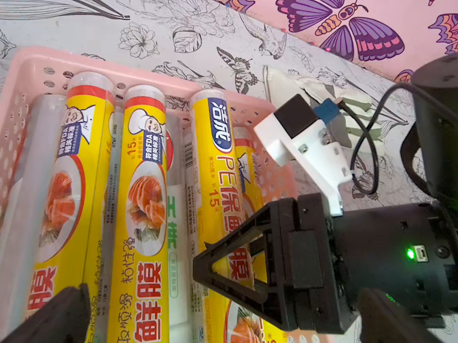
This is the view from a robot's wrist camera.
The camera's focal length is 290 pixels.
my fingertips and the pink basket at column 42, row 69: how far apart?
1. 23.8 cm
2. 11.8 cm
1. 23.8 cm
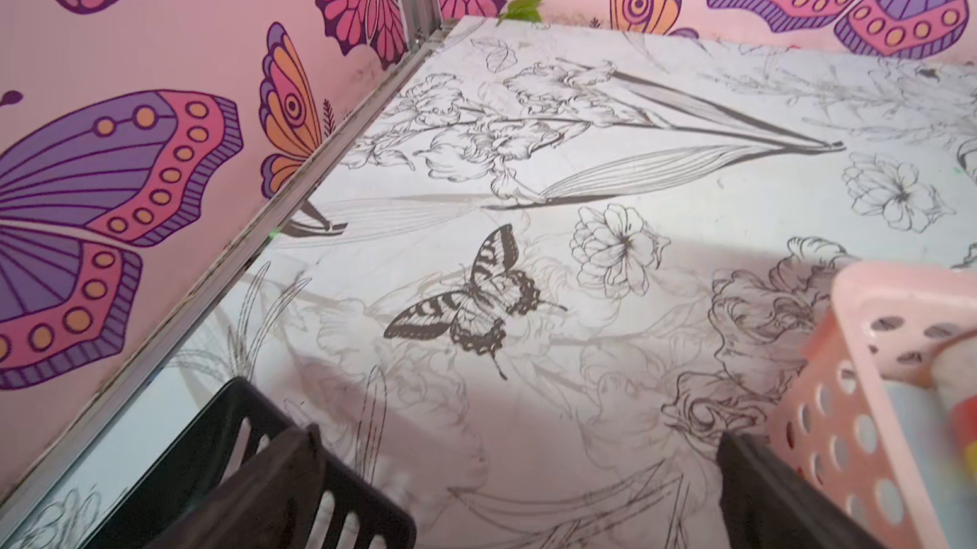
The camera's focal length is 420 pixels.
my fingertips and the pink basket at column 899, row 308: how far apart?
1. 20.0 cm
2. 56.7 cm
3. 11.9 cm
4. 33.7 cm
3. 11.9 cm
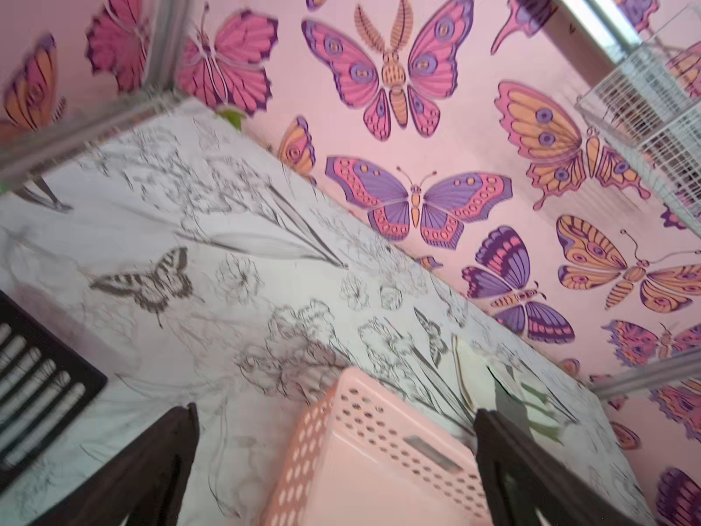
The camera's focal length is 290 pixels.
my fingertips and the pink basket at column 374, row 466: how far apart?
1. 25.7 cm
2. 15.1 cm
1. 25.7 cm
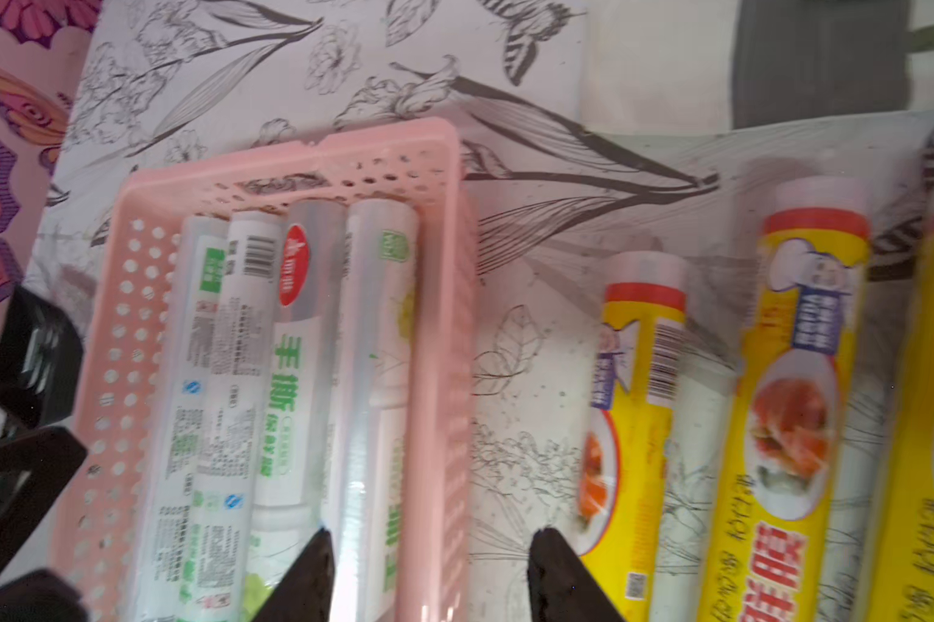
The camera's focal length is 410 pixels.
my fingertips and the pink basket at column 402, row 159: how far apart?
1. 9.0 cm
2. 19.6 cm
2. 19.6 cm
